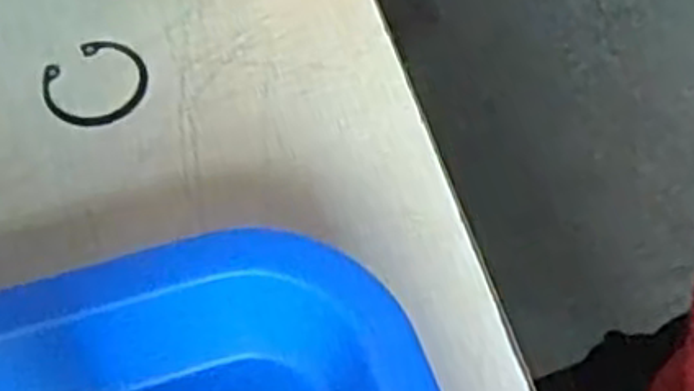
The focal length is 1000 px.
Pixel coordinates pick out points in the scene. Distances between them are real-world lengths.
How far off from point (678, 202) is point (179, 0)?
92.3 centimetres

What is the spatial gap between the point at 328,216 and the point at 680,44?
1.017 metres

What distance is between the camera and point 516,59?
3.988 feet

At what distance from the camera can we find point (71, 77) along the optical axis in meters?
0.341

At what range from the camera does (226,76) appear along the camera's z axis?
34.5cm

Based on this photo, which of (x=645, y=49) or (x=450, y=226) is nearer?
(x=450, y=226)

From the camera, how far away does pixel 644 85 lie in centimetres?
123.9

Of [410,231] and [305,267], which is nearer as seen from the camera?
[305,267]

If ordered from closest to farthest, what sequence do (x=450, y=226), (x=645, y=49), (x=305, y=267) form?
(x=305, y=267)
(x=450, y=226)
(x=645, y=49)

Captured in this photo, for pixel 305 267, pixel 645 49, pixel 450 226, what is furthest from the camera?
pixel 645 49

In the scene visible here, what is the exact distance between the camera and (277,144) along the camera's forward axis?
0.330 m

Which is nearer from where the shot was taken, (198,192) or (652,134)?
(198,192)

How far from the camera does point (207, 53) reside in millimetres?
348

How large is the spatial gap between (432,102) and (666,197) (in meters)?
0.288

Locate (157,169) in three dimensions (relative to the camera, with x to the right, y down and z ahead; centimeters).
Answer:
(-6.2, -0.9, 32.3)

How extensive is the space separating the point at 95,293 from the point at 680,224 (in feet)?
3.225

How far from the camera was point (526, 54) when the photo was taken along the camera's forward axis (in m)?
1.218

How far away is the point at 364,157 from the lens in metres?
0.327

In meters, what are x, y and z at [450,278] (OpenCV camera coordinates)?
(0.031, 0.025, 0.303)

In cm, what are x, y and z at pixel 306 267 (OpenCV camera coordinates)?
(-1.1, 1.9, 26.7)

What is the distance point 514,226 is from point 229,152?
0.937 meters

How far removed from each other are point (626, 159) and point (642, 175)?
2.7 cm

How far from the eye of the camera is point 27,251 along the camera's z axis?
0.306m
